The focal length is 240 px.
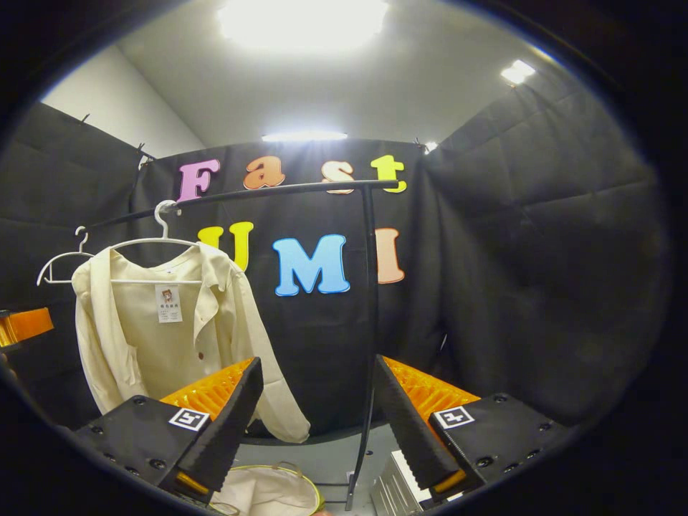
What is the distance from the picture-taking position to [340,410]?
94.6cm

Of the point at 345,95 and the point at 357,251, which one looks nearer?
the point at 357,251

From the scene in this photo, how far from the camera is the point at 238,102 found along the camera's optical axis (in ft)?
5.386

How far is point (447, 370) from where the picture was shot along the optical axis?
3.163 feet

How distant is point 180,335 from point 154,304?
0.303 feet

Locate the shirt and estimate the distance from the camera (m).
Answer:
[159,330], 0.335 m

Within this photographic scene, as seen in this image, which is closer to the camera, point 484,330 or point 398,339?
point 484,330

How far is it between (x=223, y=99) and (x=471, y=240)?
2558mm

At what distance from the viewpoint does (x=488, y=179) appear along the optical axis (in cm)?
77.0

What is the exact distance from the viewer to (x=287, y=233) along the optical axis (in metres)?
1.033

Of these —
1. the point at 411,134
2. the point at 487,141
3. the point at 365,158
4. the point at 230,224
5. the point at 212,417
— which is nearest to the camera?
the point at 212,417

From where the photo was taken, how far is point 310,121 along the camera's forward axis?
6.993 feet

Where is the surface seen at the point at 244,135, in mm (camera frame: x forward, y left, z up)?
(2209, 1160, 1720)

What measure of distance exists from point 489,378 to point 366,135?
2875mm

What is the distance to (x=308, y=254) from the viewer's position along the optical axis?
3.390ft

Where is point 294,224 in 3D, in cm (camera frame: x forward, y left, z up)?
(104.6, 22.8, 17.9)

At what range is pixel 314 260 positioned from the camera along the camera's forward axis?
1034mm

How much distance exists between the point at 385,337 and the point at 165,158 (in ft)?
5.792
